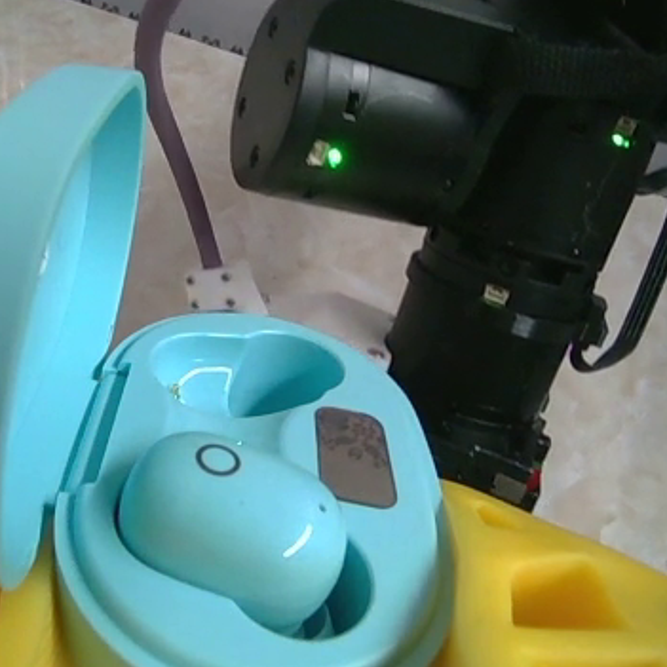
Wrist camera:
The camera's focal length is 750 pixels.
### Please work out how wide the earbud is.
0.5 in

### Give an estimate of the overall length of the earbud.
0.8 in

